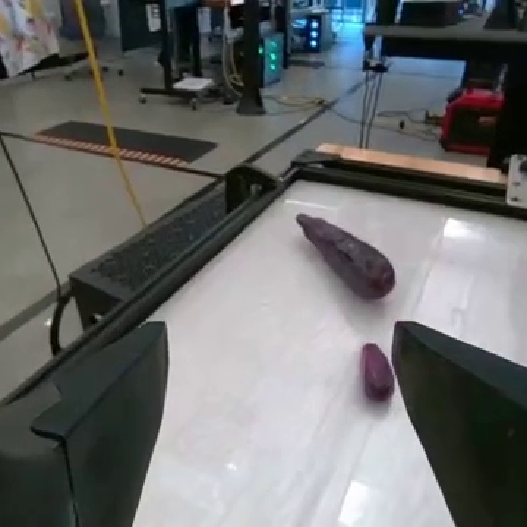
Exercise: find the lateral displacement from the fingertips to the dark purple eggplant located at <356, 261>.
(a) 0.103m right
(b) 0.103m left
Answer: (a) 0.103m right
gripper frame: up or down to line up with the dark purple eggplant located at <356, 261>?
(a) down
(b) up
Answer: (a) down
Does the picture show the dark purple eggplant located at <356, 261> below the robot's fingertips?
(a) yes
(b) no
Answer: (b) no
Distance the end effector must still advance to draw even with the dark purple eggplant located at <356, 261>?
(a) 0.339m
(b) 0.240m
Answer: (a) 0.339m
